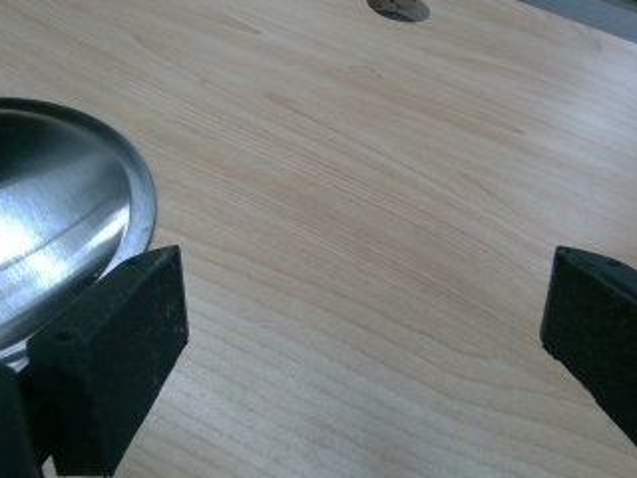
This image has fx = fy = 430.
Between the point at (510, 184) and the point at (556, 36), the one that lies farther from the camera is the point at (556, 36).
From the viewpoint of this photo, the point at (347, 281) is 0.176 m away.
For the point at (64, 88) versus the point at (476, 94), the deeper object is the point at (476, 94).
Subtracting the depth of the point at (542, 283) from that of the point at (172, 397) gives -0.047 m.
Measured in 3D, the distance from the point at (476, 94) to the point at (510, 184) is 0.077 m.
